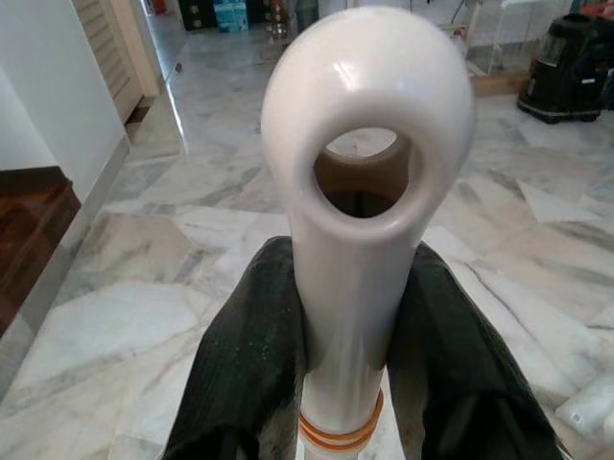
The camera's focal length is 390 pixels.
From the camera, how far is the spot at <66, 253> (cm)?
Around 116.4 cm.

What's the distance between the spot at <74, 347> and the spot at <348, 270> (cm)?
Around 111.0 cm.

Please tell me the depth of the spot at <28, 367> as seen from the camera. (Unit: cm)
Around 92.5 cm.

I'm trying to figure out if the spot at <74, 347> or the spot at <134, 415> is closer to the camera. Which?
The spot at <134, 415>.

